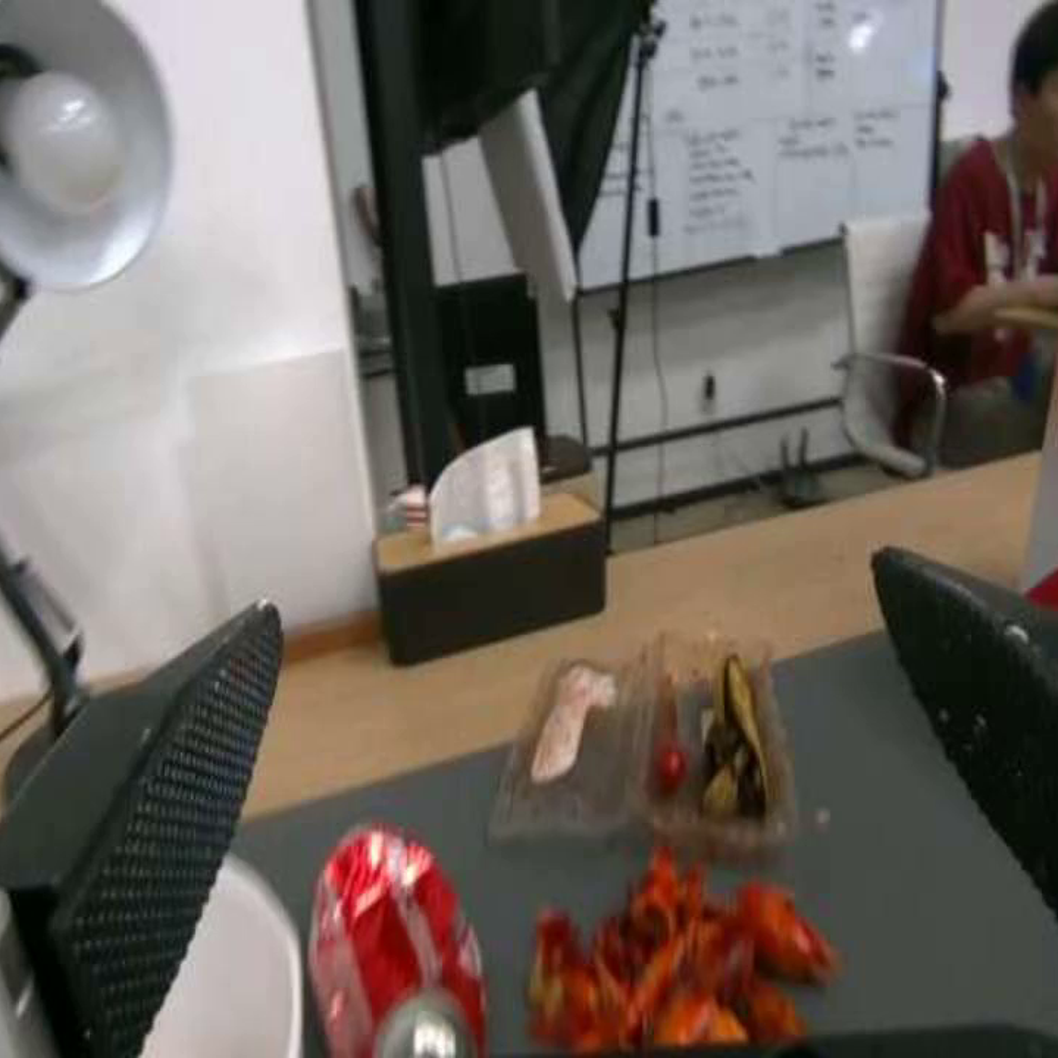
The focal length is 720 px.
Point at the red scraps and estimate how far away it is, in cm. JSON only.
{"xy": [673, 955], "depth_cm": 37.2}
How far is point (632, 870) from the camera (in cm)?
44.6
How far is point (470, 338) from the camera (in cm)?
271.5
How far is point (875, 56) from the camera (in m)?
2.519
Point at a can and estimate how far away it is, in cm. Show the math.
Position in the image: (391, 926)
Edges: (310, 940), (476, 940)
Size in the image = 476 - 310 = 166 px
Physical size ~ 9.0 cm
Distance = focal length * physical size / size in the image = 720 * 9.0 / 166 = 39.0 cm
